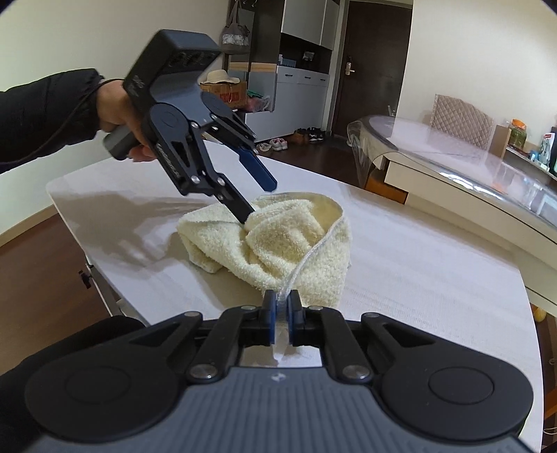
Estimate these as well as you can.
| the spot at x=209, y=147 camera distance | 0.6 m |
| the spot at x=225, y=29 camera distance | 1.8 m |
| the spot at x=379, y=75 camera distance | 2.7 m |
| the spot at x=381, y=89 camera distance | 2.8 m |
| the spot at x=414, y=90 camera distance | 1.4 m |
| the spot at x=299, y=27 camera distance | 2.1 m |
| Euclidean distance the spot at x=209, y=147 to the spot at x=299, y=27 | 2.5 m |
